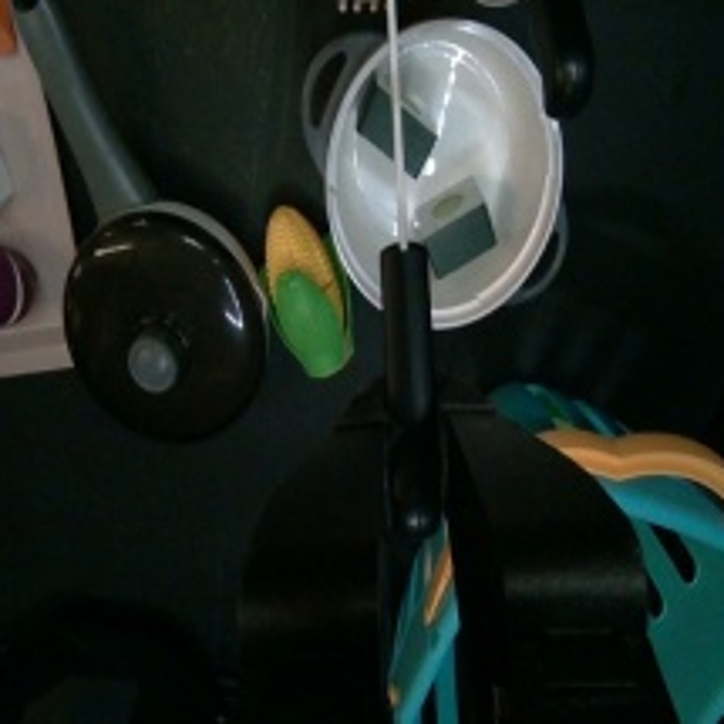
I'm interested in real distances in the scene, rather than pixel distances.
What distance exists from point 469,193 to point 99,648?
1.342 feet

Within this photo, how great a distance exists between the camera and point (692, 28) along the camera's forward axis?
282 millimetres

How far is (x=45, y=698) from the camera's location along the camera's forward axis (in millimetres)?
439

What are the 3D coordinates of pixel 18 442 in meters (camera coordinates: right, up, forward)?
(-0.237, -0.042, 0.374)

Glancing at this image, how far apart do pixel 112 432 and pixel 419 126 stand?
0.26 metres

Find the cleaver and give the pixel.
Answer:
[392, 318]

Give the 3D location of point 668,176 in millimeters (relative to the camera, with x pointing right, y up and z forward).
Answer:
(190, 86, 315)

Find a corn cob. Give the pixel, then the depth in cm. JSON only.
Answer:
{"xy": [301, 287], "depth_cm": 29.0}

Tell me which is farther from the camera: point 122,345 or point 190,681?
point 190,681

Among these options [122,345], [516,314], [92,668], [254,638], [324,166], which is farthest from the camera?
[92,668]

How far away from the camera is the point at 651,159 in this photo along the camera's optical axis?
0.31 metres

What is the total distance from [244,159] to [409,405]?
219 millimetres

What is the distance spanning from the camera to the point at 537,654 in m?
0.07

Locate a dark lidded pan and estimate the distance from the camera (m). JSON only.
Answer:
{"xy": [163, 314], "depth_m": 0.291}

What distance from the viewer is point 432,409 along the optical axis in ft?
0.38

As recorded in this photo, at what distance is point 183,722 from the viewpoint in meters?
0.47

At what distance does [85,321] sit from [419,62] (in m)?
0.21

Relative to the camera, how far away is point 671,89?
29.5 cm

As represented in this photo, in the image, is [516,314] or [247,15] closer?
[247,15]

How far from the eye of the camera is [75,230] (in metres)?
0.31

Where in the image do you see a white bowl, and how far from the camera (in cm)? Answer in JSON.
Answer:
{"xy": [510, 210], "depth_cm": 29.0}
